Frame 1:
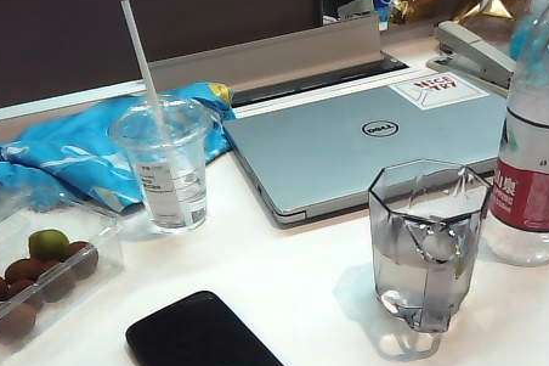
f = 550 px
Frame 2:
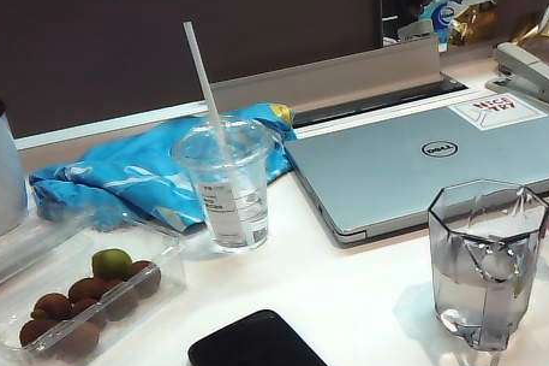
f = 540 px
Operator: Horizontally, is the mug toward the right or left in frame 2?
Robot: Right
